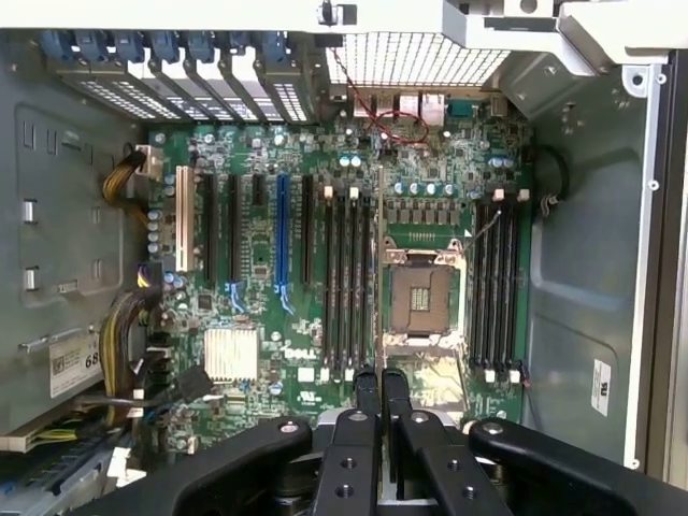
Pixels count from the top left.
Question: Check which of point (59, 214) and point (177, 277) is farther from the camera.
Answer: point (177, 277)

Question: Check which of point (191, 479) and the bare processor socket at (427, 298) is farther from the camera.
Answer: the bare processor socket at (427, 298)

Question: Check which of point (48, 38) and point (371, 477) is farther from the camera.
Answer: point (48, 38)

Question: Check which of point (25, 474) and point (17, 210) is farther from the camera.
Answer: point (25, 474)

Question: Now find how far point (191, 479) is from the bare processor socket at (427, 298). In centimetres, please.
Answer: ~29.5cm

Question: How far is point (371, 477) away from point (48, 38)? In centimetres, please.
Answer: ~27.3cm

